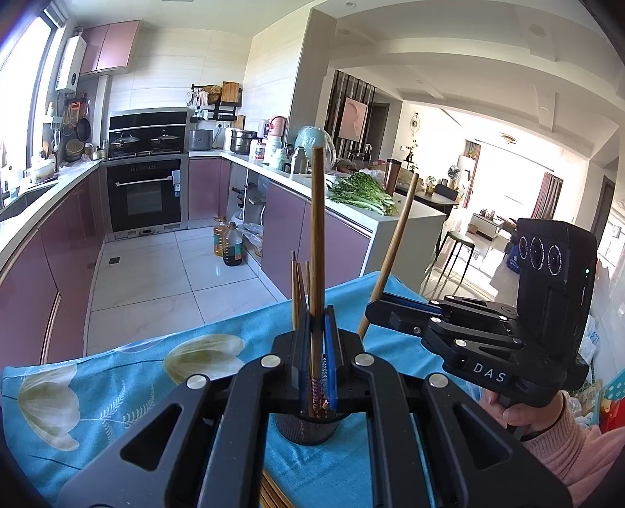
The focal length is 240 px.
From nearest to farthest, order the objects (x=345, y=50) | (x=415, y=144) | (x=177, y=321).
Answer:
(x=177, y=321) < (x=345, y=50) < (x=415, y=144)

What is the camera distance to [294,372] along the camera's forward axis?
74mm

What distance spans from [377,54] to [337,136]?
1.529m

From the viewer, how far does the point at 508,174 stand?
12.468 ft

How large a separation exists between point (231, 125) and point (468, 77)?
3.050 m

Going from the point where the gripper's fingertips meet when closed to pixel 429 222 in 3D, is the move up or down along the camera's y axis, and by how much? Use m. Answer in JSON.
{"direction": "up", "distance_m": 0.176}

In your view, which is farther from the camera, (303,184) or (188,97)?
(188,97)

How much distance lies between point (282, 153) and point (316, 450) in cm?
152.6

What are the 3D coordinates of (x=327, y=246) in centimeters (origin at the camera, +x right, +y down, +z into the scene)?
(5.2, -2.6, 100.2)

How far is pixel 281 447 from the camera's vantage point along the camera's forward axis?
0.691ft

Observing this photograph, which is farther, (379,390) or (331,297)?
(331,297)

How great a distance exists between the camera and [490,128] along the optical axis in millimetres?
3683

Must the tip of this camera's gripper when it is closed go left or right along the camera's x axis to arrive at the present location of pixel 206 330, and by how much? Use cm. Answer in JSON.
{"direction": "left", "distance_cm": 16.8}

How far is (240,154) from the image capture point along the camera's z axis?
192.0 centimetres

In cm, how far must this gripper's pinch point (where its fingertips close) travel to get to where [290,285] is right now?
123.7

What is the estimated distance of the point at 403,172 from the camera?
2.221 m

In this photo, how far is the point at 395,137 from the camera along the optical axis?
4.056 m

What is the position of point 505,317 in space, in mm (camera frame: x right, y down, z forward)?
(140, 48, 132)

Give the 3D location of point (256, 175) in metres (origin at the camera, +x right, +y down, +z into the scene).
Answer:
(-0.411, -0.543, 1.587)

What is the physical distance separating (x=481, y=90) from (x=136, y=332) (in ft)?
14.755

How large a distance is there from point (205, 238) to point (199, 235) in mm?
88

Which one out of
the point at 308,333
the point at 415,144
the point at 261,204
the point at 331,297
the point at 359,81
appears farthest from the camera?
the point at 415,144

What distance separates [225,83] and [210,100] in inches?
10.70

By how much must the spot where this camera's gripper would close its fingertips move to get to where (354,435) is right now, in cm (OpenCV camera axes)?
(5.0, 19.6, 10.7)

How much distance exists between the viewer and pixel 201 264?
1.745m

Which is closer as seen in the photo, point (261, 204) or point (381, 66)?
point (261, 204)

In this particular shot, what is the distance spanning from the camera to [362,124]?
3500 mm
